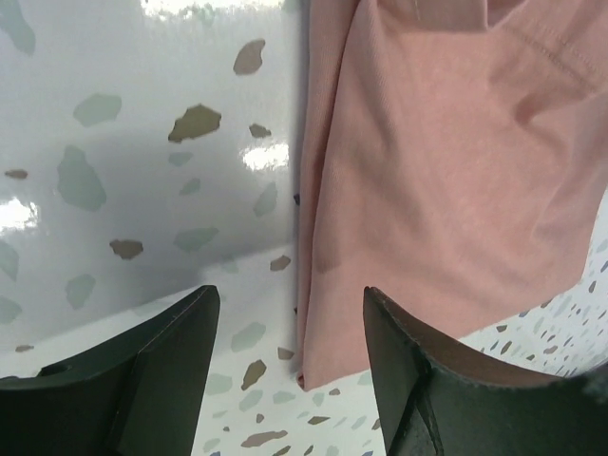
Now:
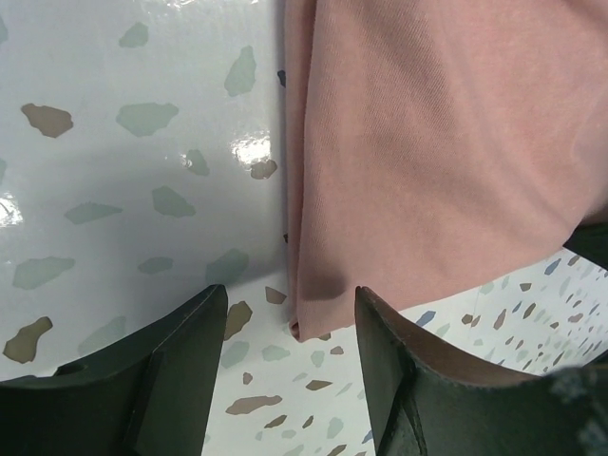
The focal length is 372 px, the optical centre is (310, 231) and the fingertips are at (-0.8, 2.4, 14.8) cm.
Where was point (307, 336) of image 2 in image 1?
[310, 384]
